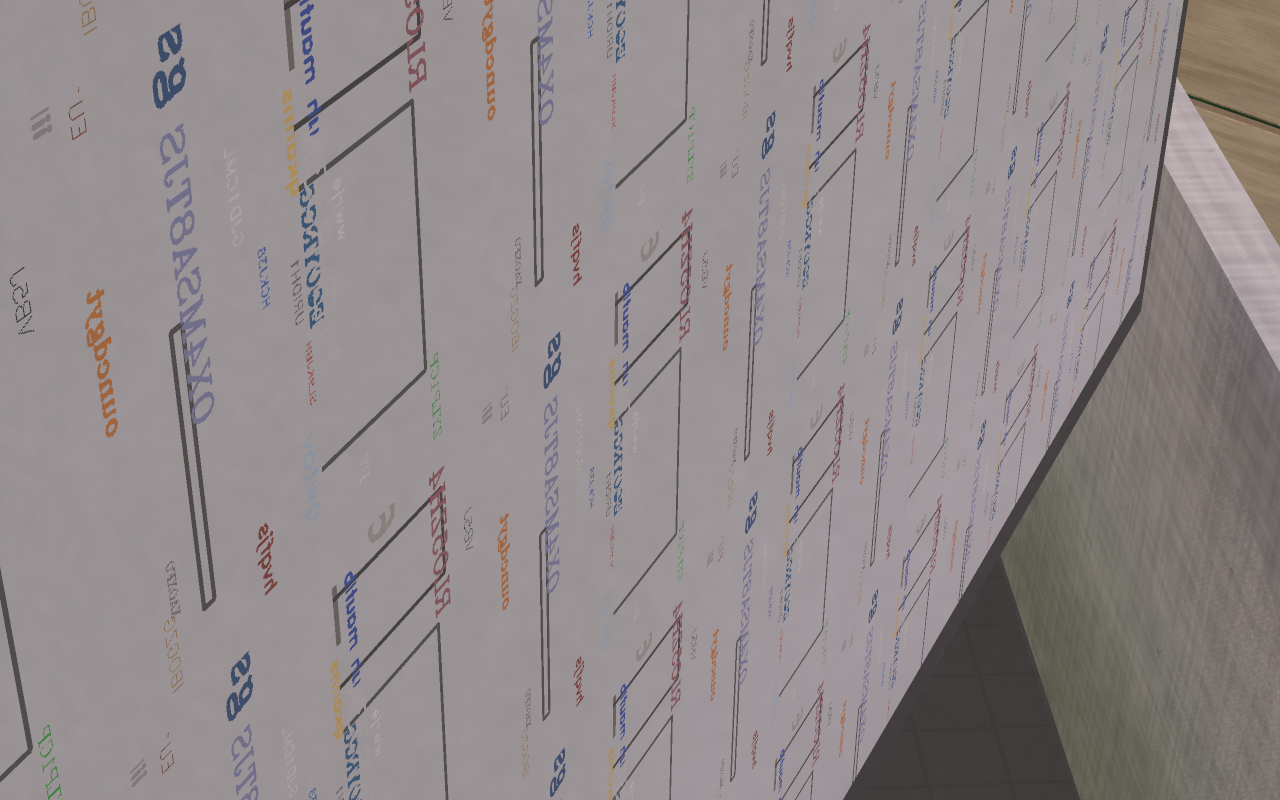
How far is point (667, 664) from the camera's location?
344 mm

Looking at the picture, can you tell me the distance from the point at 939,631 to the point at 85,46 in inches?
14.21

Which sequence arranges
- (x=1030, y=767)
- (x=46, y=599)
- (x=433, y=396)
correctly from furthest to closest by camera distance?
(x=1030, y=767) > (x=433, y=396) > (x=46, y=599)

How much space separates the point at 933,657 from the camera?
51.6cm

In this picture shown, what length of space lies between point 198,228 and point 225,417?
20 mm

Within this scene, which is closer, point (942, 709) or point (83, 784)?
point (83, 784)

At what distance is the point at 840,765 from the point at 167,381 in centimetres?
28.2

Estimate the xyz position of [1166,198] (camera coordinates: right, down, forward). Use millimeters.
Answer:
(162, -62, 701)

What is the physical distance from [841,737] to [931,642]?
6.0cm

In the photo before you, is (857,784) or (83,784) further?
(857,784)

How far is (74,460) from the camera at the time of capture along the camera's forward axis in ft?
0.625

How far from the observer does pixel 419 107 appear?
0.754ft

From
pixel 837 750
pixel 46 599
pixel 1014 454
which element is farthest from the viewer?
pixel 1014 454

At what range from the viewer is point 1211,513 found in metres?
0.665

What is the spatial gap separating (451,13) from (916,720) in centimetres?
48.0

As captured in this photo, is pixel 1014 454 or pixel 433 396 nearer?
pixel 433 396

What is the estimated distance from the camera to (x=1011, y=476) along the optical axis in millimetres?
542

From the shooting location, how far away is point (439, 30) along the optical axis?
0.230 meters

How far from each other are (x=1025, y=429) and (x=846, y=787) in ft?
0.378

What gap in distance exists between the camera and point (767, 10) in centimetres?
31.4

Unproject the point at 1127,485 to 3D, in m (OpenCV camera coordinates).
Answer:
(0.161, 0.028, 0.754)

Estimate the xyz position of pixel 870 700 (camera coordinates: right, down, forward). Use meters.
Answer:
(0.047, 0.062, 0.469)

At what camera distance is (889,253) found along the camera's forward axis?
15.70 inches
